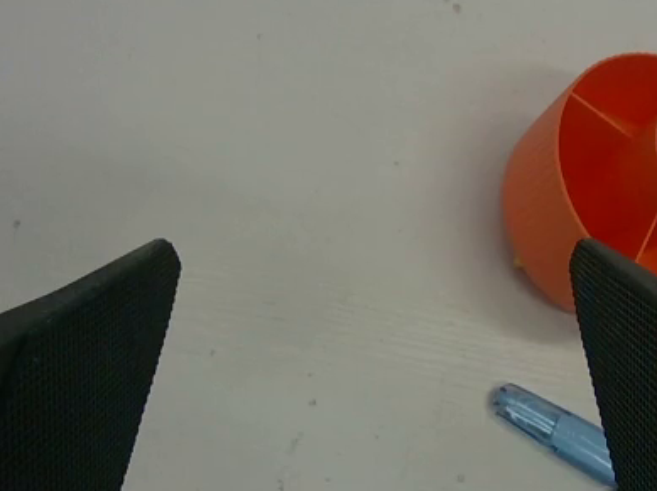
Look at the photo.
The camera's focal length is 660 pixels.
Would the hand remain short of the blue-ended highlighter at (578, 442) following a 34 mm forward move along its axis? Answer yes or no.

Yes

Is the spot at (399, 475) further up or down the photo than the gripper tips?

Down

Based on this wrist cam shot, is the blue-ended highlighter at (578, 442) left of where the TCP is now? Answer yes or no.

No

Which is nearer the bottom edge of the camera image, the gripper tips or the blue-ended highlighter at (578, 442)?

The blue-ended highlighter at (578, 442)

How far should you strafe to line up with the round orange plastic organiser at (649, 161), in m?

Right by 0.132 m

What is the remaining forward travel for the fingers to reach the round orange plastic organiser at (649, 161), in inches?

5.6 in

